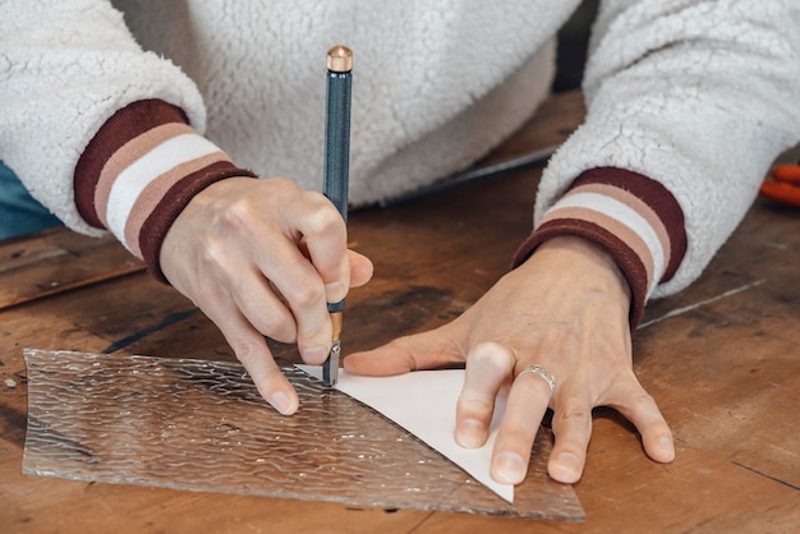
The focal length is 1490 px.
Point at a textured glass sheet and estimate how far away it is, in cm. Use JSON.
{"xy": [246, 438], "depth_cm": 71.0}
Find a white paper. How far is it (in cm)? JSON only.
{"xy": [427, 414], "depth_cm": 73.7}
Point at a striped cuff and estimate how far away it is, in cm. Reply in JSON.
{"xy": [146, 175], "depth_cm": 79.2}
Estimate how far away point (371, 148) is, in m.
1.010
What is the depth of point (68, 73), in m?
0.828
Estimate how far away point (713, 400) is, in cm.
76.1
